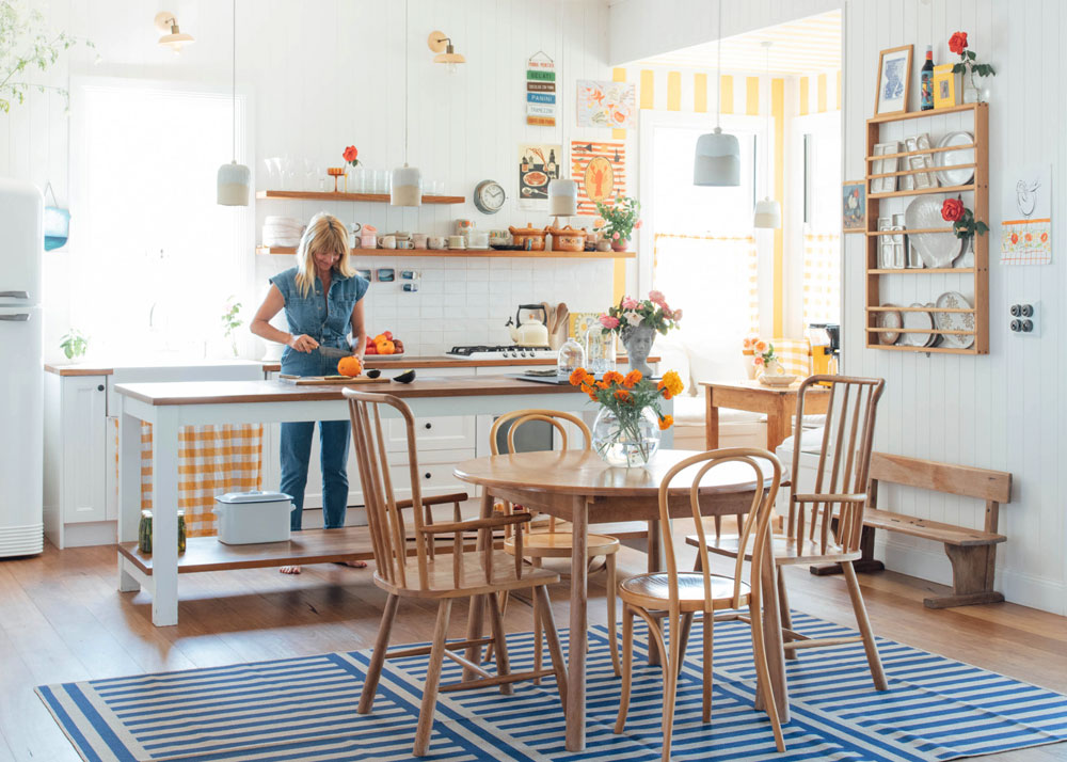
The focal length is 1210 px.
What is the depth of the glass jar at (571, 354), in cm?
530.9
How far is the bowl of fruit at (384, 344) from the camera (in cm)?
639.5
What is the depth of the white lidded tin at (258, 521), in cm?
482.8
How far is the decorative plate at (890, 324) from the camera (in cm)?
535.9
